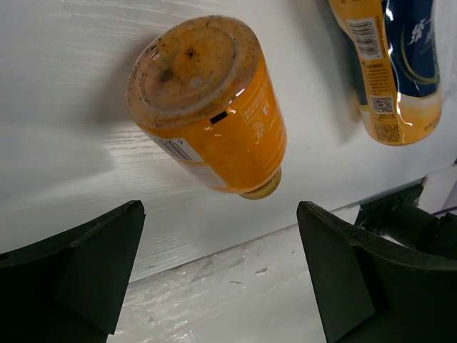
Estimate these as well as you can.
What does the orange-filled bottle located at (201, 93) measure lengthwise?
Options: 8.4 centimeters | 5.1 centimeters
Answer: 8.4 centimeters
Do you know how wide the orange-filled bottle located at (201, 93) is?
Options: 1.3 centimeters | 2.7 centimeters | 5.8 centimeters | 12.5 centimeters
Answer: 5.8 centimeters
